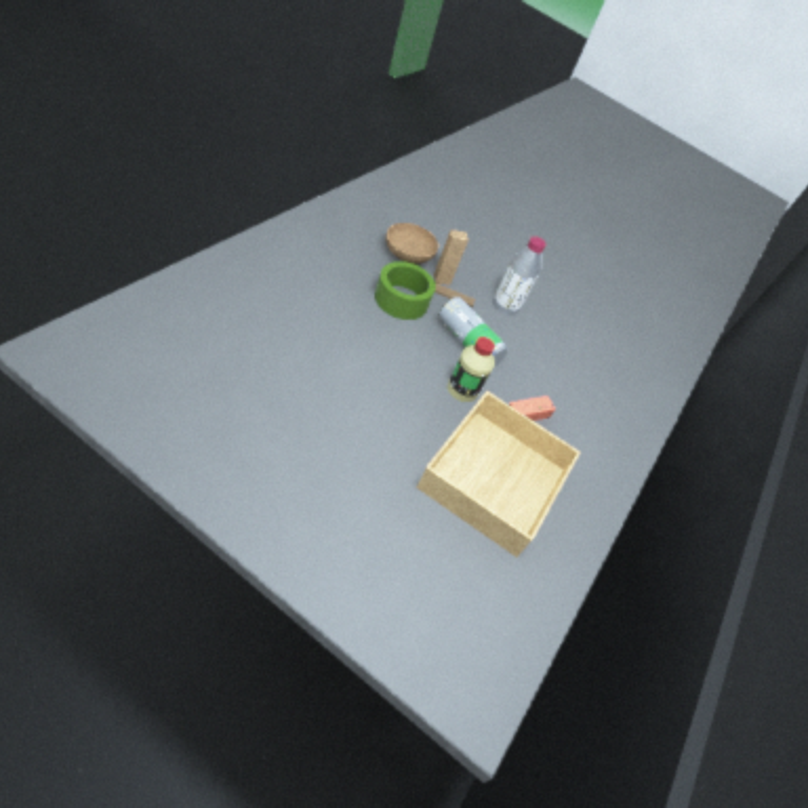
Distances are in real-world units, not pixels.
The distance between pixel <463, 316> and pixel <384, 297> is 0.142 m.
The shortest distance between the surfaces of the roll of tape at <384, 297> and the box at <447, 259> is 0.046 m.
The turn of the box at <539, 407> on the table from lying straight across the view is 22°.
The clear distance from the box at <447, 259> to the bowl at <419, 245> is 0.018 m.
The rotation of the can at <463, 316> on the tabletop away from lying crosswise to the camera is 53°.
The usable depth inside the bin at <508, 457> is 0.049 m.
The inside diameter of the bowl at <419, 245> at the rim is 0.099 m.
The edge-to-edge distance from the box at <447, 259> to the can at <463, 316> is 0.083 m.
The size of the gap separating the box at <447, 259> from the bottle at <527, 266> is 0.087 m.
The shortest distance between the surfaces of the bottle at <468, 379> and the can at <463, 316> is 0.030 m.
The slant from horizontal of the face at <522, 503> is 0°.
